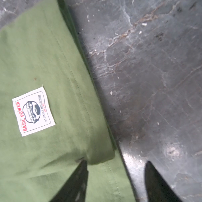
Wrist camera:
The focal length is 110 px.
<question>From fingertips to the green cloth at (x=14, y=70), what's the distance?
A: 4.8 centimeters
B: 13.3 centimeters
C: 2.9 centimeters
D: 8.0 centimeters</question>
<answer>B</answer>
